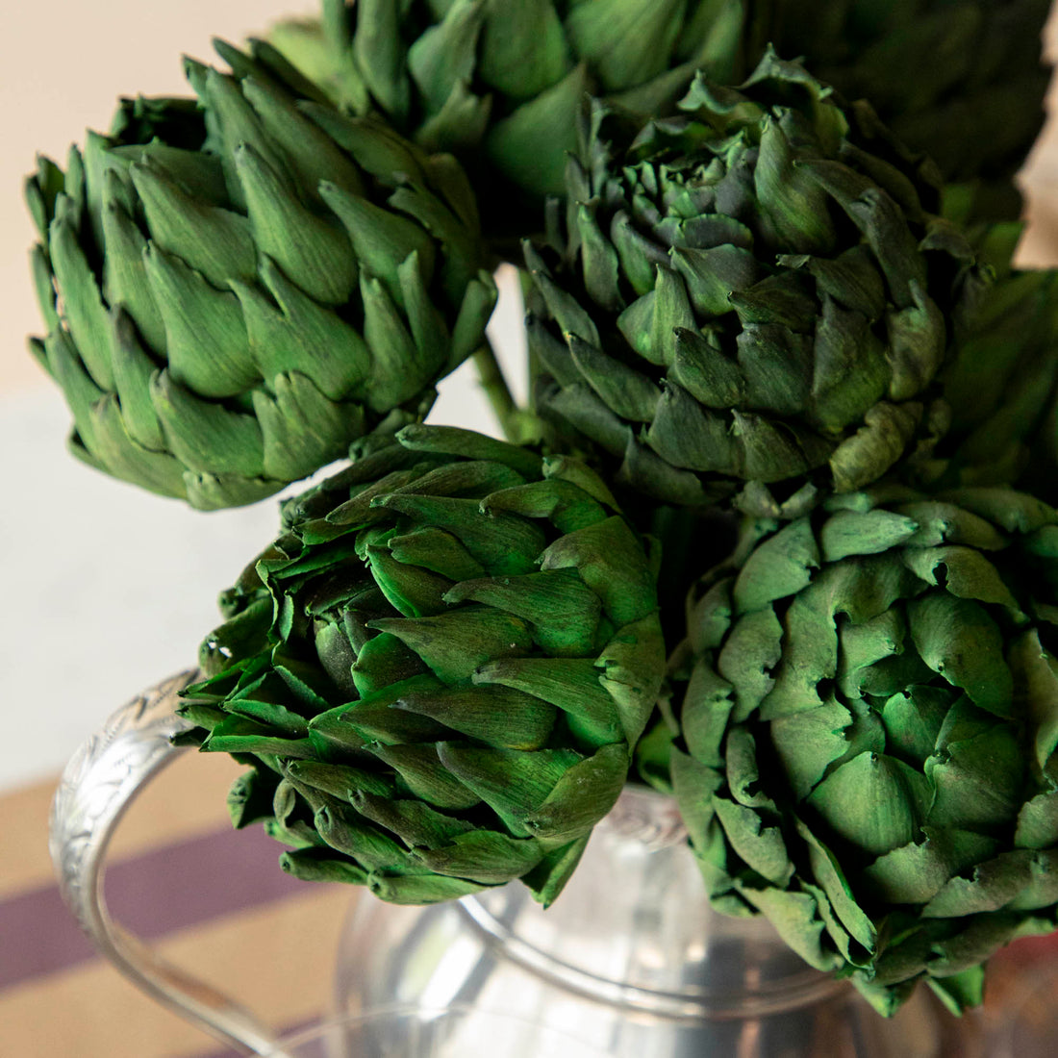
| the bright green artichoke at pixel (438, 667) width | 9 cm |
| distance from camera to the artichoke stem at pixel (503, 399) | 46 cm |
